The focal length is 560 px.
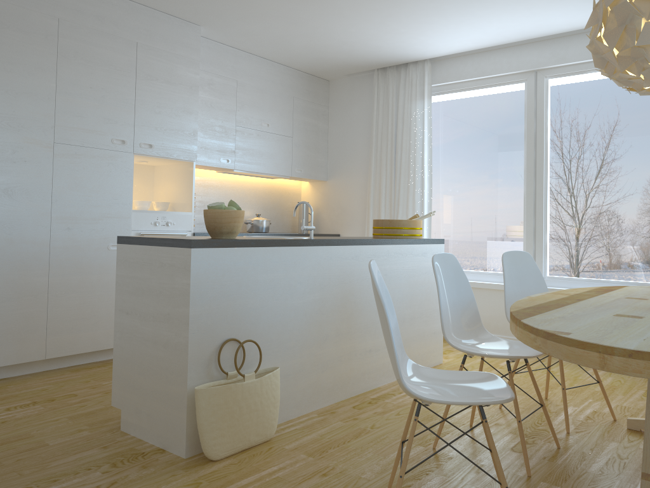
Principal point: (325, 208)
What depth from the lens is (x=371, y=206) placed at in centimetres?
593

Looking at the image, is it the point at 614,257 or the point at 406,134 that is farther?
the point at 406,134

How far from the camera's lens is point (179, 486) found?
218cm

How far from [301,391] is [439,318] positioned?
159cm

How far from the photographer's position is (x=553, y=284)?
15.9ft

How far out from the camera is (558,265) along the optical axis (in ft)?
16.0

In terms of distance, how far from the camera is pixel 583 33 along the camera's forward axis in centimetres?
473

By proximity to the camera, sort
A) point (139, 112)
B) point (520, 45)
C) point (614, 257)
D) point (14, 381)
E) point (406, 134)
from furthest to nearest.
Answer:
point (406, 134) → point (520, 45) → point (614, 257) → point (139, 112) → point (14, 381)

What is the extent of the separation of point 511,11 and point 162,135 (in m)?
2.89

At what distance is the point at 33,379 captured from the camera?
3624mm

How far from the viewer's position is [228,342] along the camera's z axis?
104 inches

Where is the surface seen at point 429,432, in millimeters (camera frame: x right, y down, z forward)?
(524, 1122, 2818)

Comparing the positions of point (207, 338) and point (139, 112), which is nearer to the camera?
point (207, 338)

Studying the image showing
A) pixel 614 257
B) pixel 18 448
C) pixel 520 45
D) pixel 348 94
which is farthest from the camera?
pixel 348 94

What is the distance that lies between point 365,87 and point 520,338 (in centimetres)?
465

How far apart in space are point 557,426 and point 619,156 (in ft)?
8.43

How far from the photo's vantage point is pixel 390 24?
4.64 meters

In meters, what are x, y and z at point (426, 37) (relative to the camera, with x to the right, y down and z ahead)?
(0.89, -1.50, 4.94)

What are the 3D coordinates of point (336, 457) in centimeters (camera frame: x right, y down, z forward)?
(5, 110, 249)

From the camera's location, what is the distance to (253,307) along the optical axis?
276cm

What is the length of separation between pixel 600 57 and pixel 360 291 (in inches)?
72.4

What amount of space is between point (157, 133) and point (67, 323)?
1.56m

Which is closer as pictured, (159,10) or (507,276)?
(507,276)
